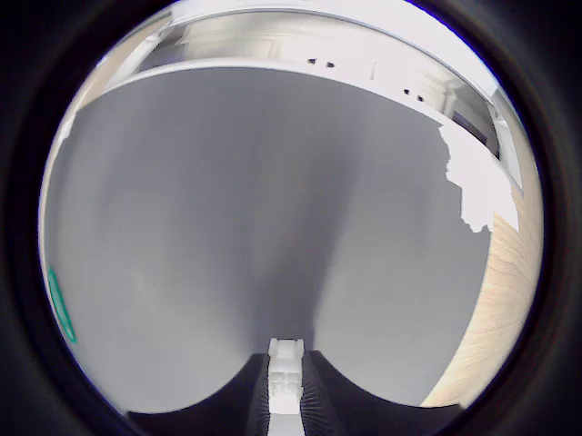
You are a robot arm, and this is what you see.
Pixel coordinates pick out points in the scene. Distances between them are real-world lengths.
Prompt: The spot at pixel (293, 117) from the spot at pixel (435, 149), distance?
Response: Around 6.1 centimetres, point to point.

Prompt: What is the distance between the camera and the spot at pixel (326, 126)?
Response: About 8.7 centimetres from the camera.

Prompt: Give me the range from the camera to the spot at pixel (251, 160).
Response: 8.6 centimetres from the camera.

Prompt: I'd like the distance from the camera to the spot at pixel (293, 117).
Response: 8.7 centimetres or so.

Prompt: How far do you reckon the spot at pixel (326, 126) is from the spot at pixel (251, 160)?
Response: Best guess: 2.9 centimetres.

Prompt: Between the spot at pixel (203, 393) and the spot at pixel (335, 282), what's the distance?
Response: That's roughly 8.3 centimetres.

Prompt: In this photo, does the spot at pixel (335, 282) lie less than 20 centimetres from the point the shot was taken from?
Response: Yes

